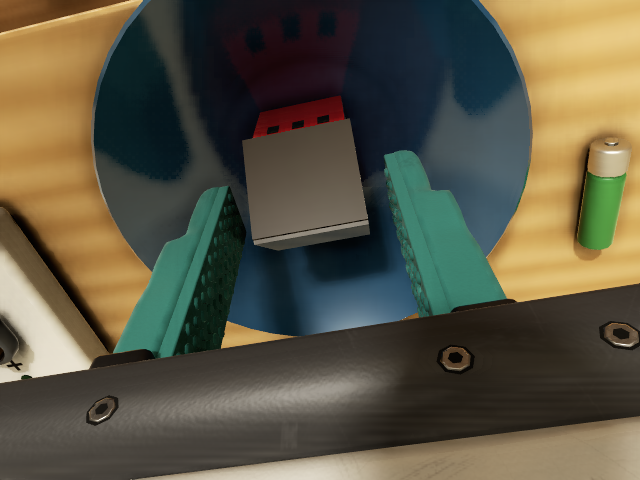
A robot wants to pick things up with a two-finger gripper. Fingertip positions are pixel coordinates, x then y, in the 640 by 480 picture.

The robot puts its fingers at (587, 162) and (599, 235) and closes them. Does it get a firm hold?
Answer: No

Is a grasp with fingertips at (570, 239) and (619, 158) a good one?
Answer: No

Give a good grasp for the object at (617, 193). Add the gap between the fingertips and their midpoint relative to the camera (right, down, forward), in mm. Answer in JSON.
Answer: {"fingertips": [[553, 197], [638, 182]], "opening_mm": 36, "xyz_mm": [120, -22, 194]}

